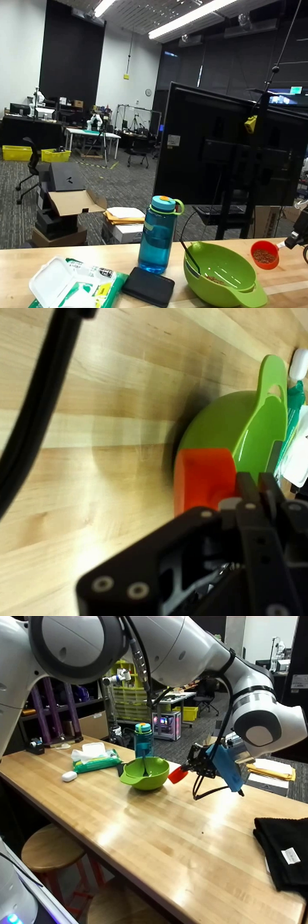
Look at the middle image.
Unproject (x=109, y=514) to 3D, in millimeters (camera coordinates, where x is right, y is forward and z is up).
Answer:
(-43, 317, -51)

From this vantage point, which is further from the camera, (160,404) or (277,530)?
(160,404)

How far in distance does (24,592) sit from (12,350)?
18.5 centimetres

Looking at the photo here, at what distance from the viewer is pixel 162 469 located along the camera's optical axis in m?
0.36

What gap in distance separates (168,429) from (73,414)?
0.13m

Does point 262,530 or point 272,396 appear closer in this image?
point 262,530

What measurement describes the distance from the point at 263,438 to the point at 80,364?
27.2 cm

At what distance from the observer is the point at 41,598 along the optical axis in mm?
285

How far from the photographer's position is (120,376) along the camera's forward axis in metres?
0.27

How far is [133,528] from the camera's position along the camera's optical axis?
1.169 ft

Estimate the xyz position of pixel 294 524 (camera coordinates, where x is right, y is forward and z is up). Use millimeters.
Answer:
(52, 110, -23)

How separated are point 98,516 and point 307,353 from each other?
52.1cm

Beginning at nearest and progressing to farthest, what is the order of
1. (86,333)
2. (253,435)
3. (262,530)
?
(262,530) → (86,333) → (253,435)

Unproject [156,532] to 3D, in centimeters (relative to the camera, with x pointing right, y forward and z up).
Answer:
(0.1, 10.9, -2.4)

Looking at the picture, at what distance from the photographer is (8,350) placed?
7.81 inches

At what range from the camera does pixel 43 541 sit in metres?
0.27

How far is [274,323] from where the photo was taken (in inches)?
18.67

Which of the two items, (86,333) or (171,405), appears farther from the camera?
(171,405)

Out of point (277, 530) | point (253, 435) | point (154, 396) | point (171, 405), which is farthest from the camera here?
point (253, 435)

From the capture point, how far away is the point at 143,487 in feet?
1.14

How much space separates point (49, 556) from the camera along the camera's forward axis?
277mm

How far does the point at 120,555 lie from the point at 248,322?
1.318 ft

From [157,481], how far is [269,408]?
0.16 m
